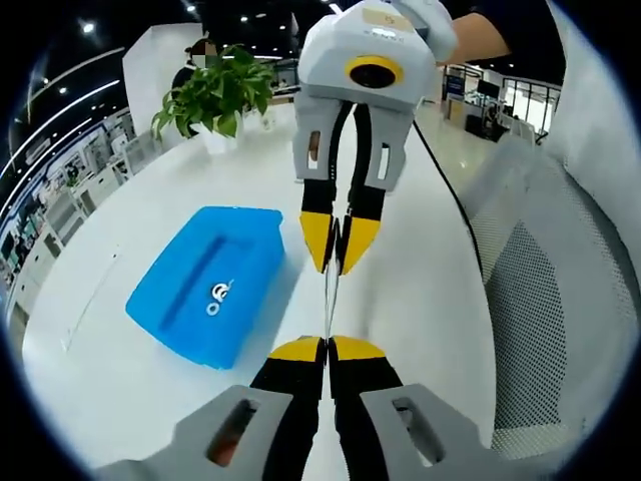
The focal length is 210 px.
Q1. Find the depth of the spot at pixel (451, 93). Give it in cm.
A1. 418.0

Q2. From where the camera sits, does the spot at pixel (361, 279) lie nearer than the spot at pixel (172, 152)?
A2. yes

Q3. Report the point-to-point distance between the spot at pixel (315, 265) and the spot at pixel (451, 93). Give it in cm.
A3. 691.8

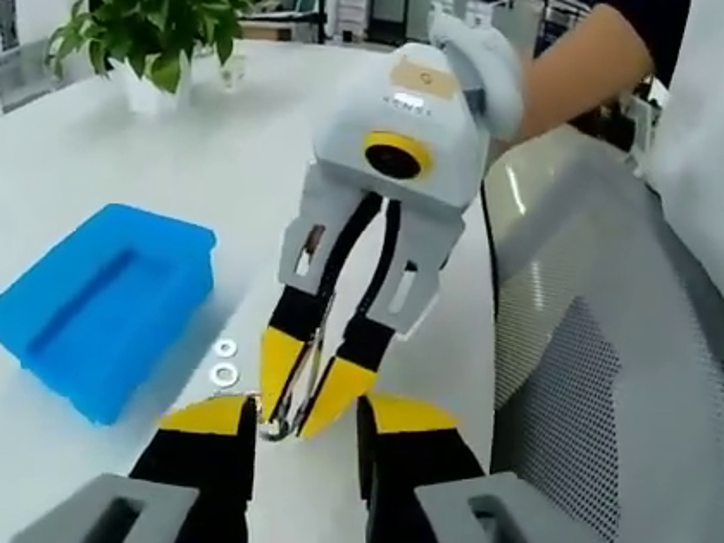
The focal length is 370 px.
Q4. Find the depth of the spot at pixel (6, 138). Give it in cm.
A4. 45.6

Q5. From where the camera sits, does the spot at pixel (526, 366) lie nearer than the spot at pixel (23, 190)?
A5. yes

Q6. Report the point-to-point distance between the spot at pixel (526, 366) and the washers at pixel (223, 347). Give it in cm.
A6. 24.8

